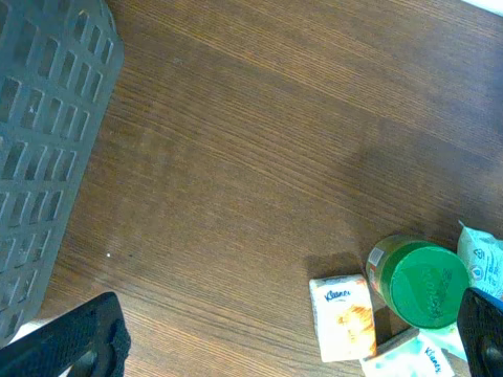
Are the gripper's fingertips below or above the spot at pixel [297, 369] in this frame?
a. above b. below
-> a.
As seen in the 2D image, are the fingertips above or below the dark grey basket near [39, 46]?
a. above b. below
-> b.
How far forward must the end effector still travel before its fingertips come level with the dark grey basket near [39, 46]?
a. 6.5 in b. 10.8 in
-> a.
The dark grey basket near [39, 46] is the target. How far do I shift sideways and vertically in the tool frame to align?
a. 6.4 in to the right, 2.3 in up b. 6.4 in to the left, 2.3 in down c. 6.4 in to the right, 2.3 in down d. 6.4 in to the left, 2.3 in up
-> d.
